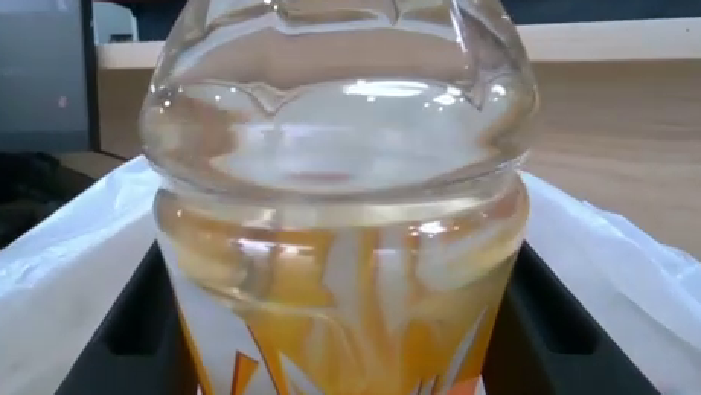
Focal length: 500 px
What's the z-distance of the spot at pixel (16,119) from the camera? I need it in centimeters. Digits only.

35

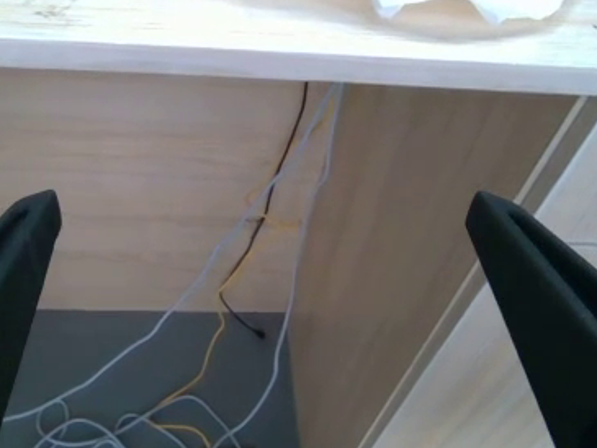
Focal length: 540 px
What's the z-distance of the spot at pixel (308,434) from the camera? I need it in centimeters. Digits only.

102

